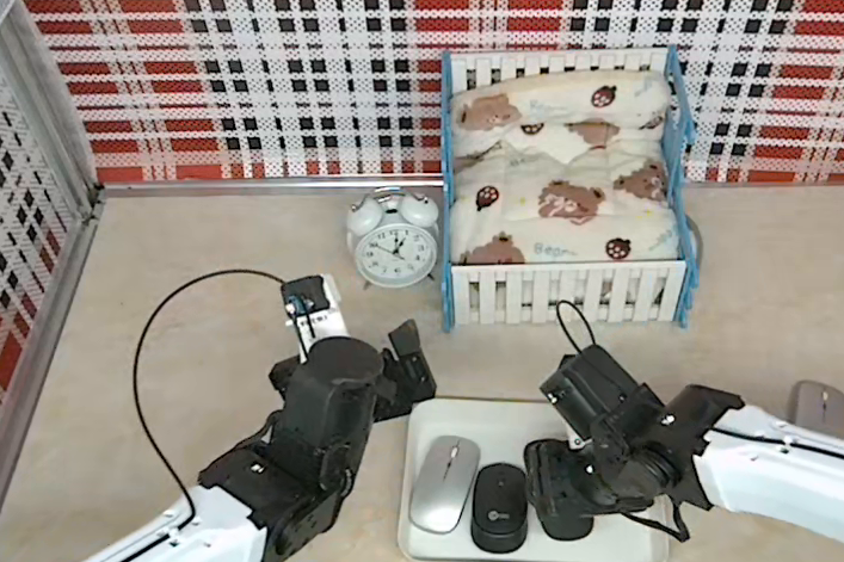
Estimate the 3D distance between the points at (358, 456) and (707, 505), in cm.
26.4
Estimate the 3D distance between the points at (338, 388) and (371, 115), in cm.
68.1
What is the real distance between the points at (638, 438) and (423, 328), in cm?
47.6
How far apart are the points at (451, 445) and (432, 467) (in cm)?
3.3
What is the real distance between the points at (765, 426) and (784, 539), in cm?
37.8
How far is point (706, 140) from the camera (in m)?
1.238
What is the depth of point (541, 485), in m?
0.797
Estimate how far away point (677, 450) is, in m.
0.611
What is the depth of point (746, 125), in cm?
121.7
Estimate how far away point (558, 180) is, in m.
1.115
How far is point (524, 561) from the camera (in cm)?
90.3
